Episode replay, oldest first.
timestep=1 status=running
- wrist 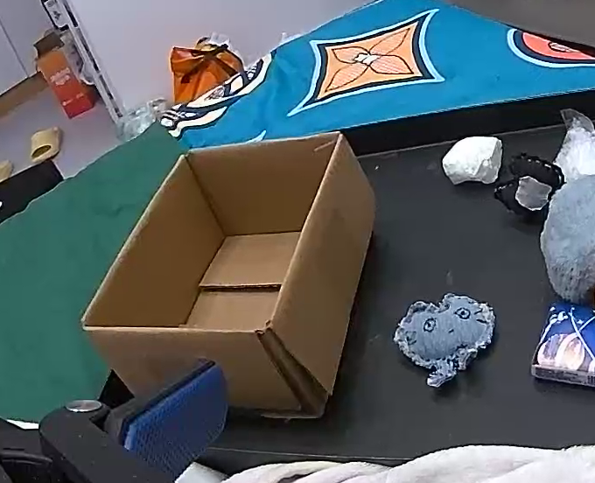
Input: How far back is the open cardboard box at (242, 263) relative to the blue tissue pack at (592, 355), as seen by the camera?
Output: The open cardboard box at (242, 263) is 20 cm farther back.
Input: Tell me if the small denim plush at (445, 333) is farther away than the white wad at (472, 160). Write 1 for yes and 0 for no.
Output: 0
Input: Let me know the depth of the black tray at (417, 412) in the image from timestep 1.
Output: About 40 cm.
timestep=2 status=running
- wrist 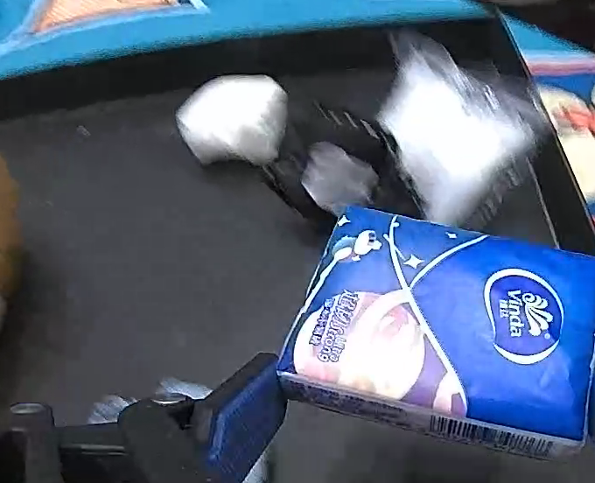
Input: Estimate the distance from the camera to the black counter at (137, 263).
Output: Depth: 29 cm.
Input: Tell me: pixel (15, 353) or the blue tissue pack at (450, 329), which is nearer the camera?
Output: That's the blue tissue pack at (450, 329).
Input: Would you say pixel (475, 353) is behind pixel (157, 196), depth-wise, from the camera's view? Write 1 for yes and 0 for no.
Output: 0
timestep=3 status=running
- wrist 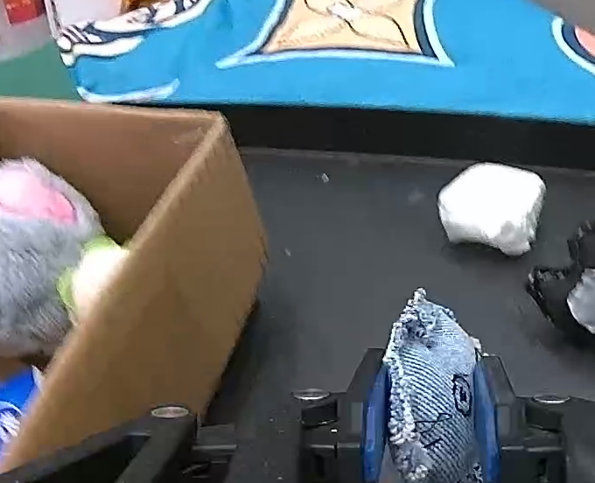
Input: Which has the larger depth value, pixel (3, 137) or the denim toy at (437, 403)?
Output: My answer is pixel (3, 137).
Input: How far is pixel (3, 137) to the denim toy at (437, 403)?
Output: About 27 cm apart.
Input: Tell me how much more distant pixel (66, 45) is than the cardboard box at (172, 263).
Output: 38 cm.
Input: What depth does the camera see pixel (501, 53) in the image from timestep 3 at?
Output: Maybe 46 cm.
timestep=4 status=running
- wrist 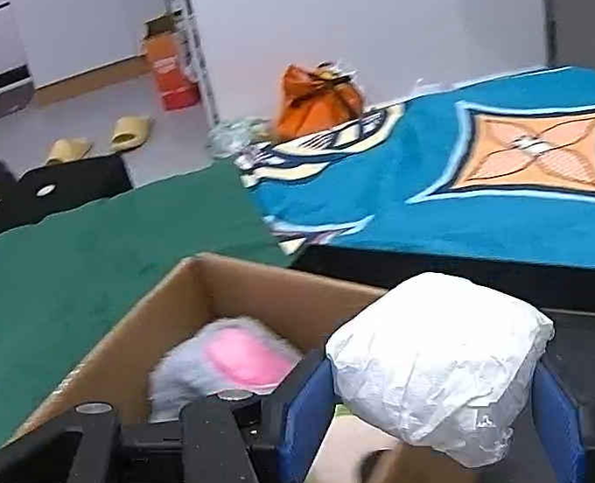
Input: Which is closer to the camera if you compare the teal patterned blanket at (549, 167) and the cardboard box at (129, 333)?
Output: The cardboard box, it seems.
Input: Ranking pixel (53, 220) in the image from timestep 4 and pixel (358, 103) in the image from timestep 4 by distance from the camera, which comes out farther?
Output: The more distant is pixel (358, 103) in the image from timestep 4.
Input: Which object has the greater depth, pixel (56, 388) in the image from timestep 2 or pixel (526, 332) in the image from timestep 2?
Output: It would be pixel (56, 388) in the image from timestep 2.
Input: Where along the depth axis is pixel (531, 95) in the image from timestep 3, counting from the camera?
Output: Estimated at 41 cm.
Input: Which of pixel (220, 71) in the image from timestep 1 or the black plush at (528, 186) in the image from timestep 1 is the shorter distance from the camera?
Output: The black plush at (528, 186) in the image from timestep 1, it seems.
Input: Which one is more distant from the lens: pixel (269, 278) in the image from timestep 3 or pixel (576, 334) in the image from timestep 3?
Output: Pixel (269, 278) in the image from timestep 3, I'd say.
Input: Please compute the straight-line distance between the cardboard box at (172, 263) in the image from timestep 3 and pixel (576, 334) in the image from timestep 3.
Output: Approximately 17 cm.
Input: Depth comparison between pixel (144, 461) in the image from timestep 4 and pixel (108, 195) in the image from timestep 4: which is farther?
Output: Pixel (108, 195) in the image from timestep 4 is more distant.
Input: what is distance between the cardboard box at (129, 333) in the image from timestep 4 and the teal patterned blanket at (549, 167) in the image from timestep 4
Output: Close to 37 cm.
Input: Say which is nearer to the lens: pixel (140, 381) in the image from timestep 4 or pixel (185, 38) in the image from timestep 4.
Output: Pixel (140, 381) in the image from timestep 4 is nearer.
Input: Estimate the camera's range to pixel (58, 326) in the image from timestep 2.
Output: Estimated at 27 cm.
